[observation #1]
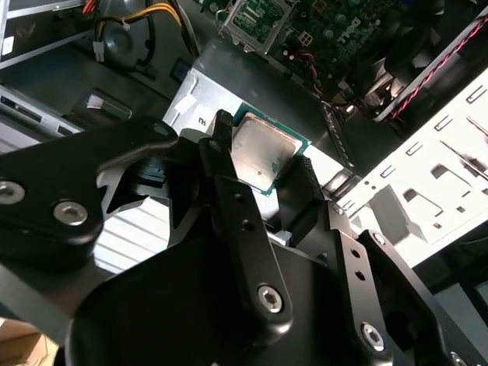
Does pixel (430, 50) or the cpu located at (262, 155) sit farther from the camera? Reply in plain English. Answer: The farther one is pixel (430, 50).
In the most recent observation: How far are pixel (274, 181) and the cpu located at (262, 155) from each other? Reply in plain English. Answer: ~0.017 metres
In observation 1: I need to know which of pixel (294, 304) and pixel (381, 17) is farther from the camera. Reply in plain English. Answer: Probably pixel (381, 17).
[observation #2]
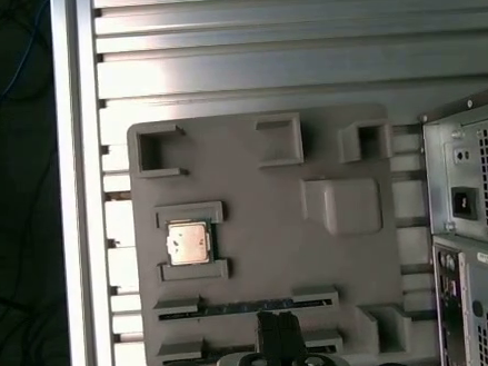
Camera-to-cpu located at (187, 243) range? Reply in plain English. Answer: Roughly 0.357 metres.
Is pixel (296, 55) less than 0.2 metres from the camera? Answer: No
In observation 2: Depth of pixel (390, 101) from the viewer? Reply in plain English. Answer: 0.376 metres, roughly.
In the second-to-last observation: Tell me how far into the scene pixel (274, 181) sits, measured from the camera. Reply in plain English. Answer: Around 0.156 metres.
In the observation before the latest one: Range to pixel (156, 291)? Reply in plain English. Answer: Roughly 0.063 metres from the viewpoint.
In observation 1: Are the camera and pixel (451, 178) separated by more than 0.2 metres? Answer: Yes
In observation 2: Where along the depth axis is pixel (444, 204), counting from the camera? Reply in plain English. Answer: It's roughly 0.363 metres from the lens.
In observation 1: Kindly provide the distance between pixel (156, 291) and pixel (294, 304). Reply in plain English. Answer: It's about 0.034 metres.
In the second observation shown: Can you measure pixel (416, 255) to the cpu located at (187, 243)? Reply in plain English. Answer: Just about 0.194 metres.
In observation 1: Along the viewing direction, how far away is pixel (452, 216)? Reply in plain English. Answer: The depth is 0.459 metres.
